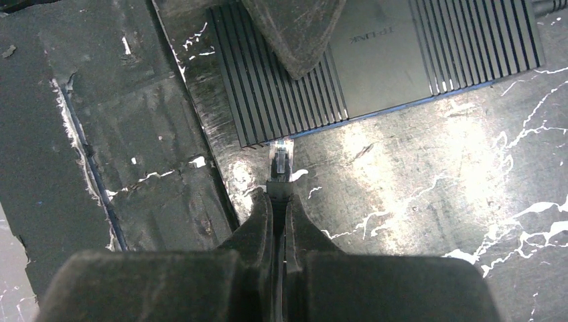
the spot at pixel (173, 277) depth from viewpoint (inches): 1.3
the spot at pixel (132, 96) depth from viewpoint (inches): 6.4
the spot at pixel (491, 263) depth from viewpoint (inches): 6.1
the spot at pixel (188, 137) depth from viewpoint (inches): 6.4
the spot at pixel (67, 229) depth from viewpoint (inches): 6.4
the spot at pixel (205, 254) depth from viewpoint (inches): 1.3
